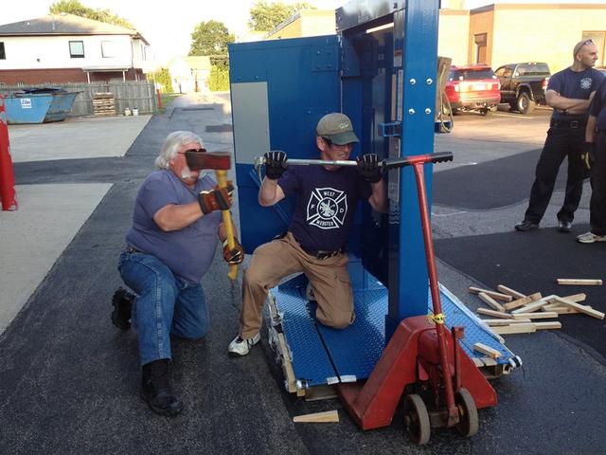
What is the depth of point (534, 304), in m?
4.344
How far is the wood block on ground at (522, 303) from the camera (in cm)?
443.0
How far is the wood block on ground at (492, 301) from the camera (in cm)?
452.7
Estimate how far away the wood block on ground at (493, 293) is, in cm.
464.5
